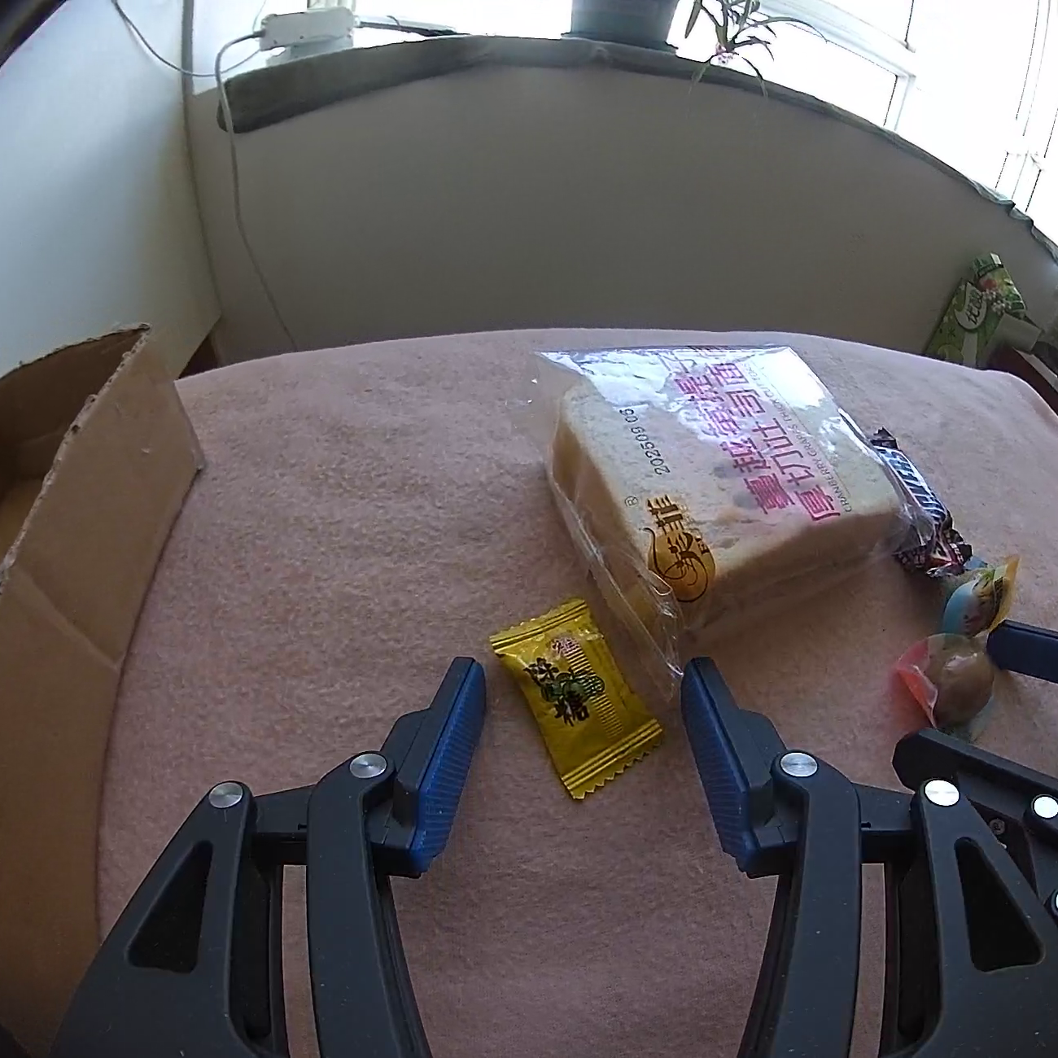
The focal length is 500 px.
### The packet near x=595, y=725 — depth?
(1) 0.232m
(2) 0.115m
(2)

### Determine the physical width of the packet near x=595, y=725.
(1) 0.023m
(2) 0.034m
(3) 0.050m
(1)

